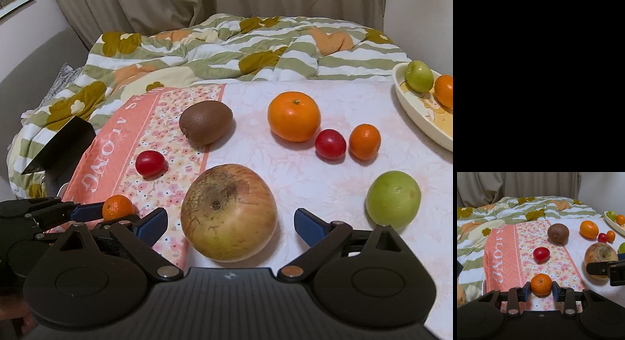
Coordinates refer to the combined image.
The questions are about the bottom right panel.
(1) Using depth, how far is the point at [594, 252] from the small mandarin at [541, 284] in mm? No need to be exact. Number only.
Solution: 105
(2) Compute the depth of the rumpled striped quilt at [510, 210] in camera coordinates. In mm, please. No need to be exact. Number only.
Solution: 737
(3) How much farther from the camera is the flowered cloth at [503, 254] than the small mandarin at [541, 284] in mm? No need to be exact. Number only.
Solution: 73
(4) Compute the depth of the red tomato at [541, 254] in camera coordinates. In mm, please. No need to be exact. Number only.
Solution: 190
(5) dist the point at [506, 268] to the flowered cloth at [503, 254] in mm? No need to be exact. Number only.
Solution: 38
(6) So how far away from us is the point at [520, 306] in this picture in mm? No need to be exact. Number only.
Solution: 141
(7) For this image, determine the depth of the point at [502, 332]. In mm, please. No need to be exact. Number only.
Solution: 38
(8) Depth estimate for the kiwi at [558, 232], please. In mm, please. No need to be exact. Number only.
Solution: 217
